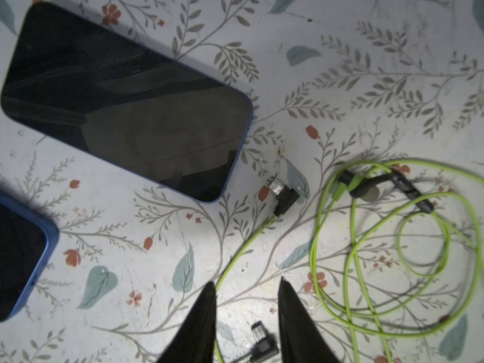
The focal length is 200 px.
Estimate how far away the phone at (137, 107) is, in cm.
12.1
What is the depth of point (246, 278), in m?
0.140
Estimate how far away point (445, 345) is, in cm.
14.4
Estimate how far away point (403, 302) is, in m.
0.139
